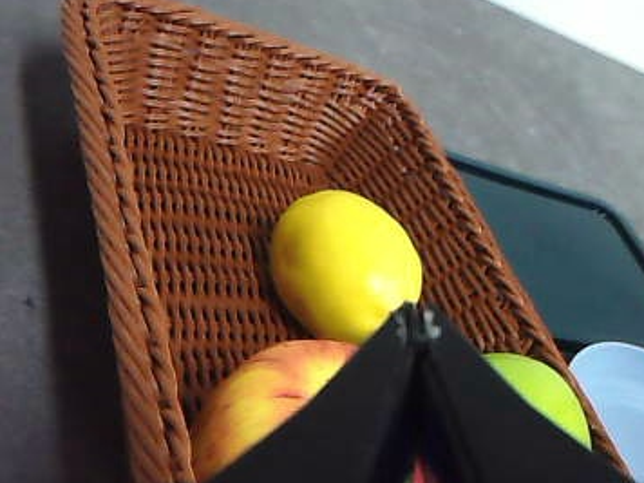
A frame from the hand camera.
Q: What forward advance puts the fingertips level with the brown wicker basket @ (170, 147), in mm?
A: 258 millimetres.
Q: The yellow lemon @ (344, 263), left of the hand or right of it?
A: Left.
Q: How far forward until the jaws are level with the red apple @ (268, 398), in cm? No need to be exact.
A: 8 centimetres.
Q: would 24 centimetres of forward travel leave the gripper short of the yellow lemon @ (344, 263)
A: No.
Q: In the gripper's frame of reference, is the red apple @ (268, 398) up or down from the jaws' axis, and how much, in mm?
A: 69 millimetres down.
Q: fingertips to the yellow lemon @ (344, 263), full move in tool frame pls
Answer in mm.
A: 29 millimetres left; 78 millimetres down; 176 millimetres forward.
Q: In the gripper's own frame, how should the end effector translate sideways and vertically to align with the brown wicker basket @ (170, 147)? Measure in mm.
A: 118 millimetres left; 58 millimetres down.
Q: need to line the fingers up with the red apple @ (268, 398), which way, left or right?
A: Left.
